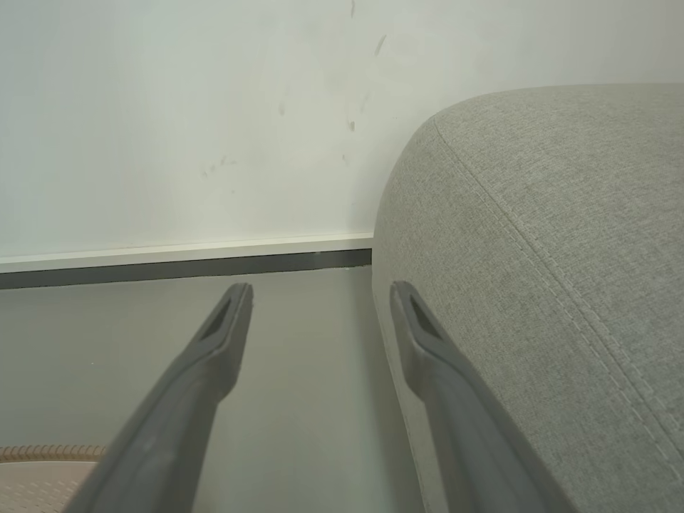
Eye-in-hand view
Which is further off, pixel (x=474, y=233) or the wall located at (x=92, y=107)? -> The wall located at (x=92, y=107).
Depth-wise, pixel (x=450, y=462) or pixel (x=578, y=72): which comes first? -> Looks like pixel (x=450, y=462).
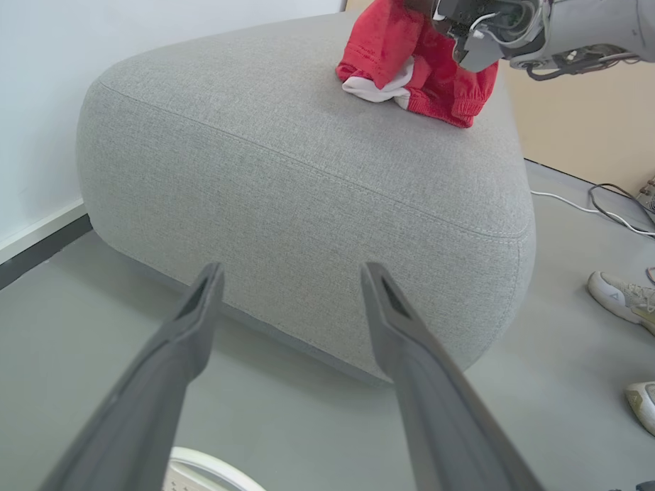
Which is further off, the beige panel located at (x=616, y=118) or pixel (x=57, y=236)? -> The beige panel located at (x=616, y=118).
Depth-wise, pixel (x=467, y=10) or pixel (x=609, y=428): which comes first? -> Looks like pixel (x=467, y=10).
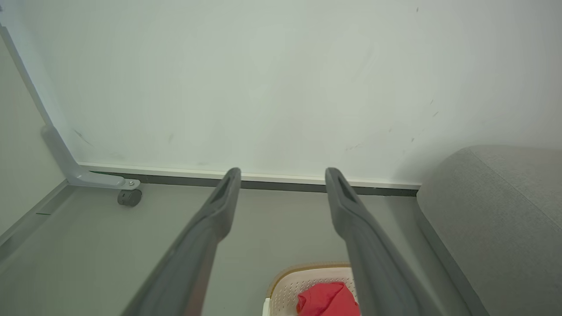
Which is further off, the basket located at (x=285, y=285) or pixel (x=290, y=192)? -> Pixel (x=290, y=192).
Depth-wise, pixel (x=375, y=77) or the seat located at (x=496, y=219): which comes first? -> Looks like the seat located at (x=496, y=219).
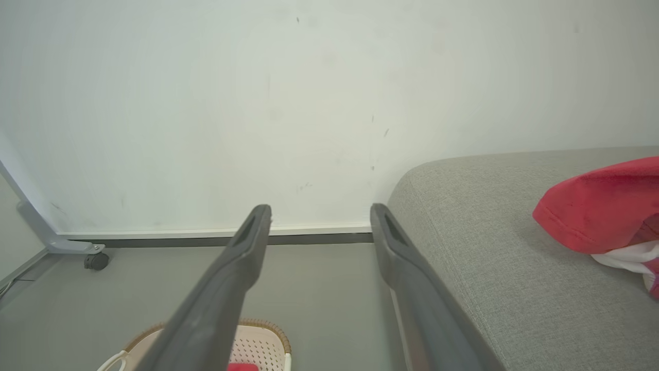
Which is further off, the seat located at (x=489, y=232) or the garment located at (x=596, y=211)? -> The seat.
Depth-wise, pixel (x=487, y=91) or pixel (x=350, y=259): which comes first? -> Looks like pixel (x=487, y=91).
